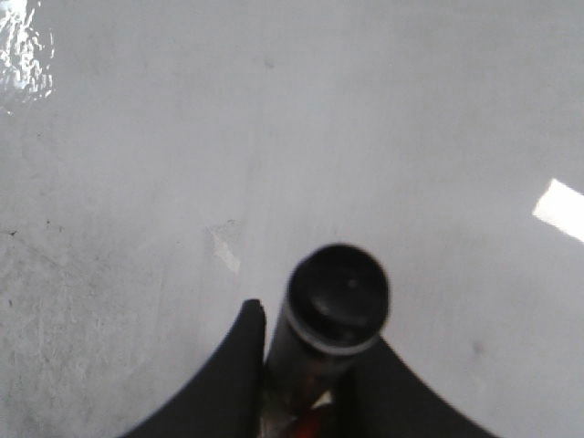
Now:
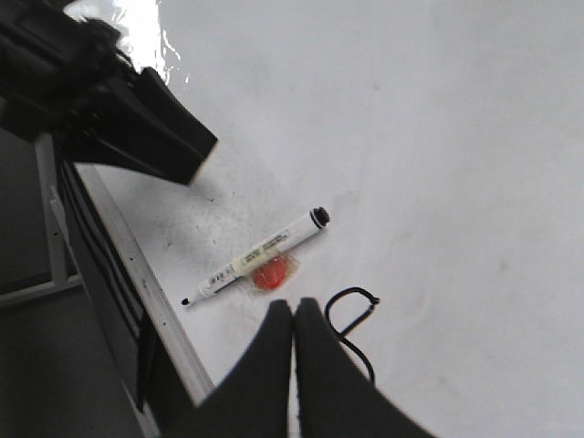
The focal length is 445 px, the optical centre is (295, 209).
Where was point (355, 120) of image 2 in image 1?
[239, 111]
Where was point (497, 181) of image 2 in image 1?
[453, 204]
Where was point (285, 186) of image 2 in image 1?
[130, 211]
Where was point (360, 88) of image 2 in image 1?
[247, 65]
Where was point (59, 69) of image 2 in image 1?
moved
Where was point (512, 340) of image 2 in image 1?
out of view
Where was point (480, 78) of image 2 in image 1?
[419, 52]
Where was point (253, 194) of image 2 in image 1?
[79, 224]
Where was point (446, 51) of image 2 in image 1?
[369, 14]
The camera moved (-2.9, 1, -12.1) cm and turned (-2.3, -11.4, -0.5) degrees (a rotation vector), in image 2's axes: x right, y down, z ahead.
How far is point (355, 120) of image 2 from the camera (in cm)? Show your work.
Same point in image 1: (239, 111)
Lens distortion: small
With the camera's turn undone = (239, 111) rotated by (2.3, 11.4, 0.5) degrees = (329, 92)
Parallax in y = 92 - 120 = -28 px
Pixels from centre = 92 - 209 = -117 px
Depth = (focal length · move down - pixels from centre · move ahead) / parallax = (445 · 1 - (-117) · (-12.1)) / (-28) = (445 - 1415.7) / (-28) = -970.7 / (-28) = 34.7 cm
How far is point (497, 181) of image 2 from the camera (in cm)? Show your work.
Same point in image 1: (453, 204)
Lens distortion: small
With the camera's turn undone = (453, 204) rotated by (2.3, 11.4, 0.5) degrees = (562, 187)
Parallax in x = 562 - 497 = 65 px
Pixels from centre = 562 - 295 = 267 px
Depth = (focal length · move right - pixels from centre · move ahead) / parallax = (445 · (-2.9) - 267 · (-12.1)) / 65 = (-1290.5 - (-3230.7)) / 65 = 1940.2 / 65 = 29.8 cm
